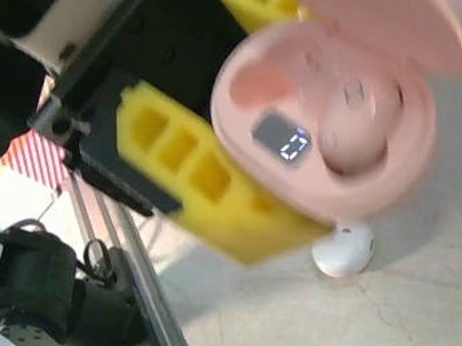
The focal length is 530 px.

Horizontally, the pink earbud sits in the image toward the right.
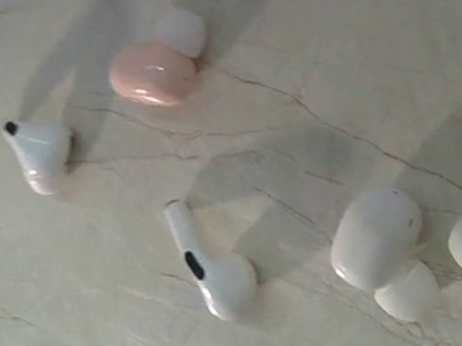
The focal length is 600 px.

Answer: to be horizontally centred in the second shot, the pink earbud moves right.
